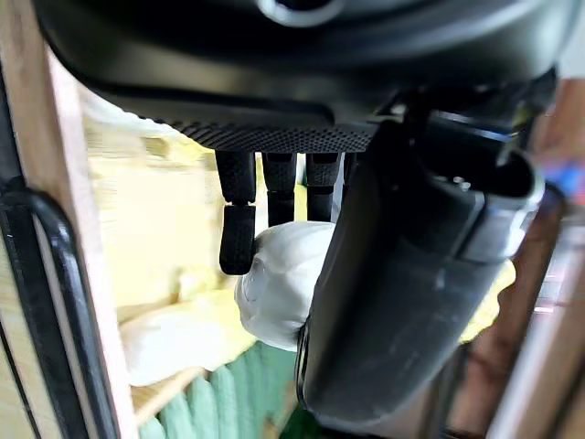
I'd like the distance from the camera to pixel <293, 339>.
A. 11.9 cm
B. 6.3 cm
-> A
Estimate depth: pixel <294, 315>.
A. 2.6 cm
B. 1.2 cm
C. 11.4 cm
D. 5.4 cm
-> C
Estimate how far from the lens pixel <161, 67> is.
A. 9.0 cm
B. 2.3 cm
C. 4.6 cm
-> C
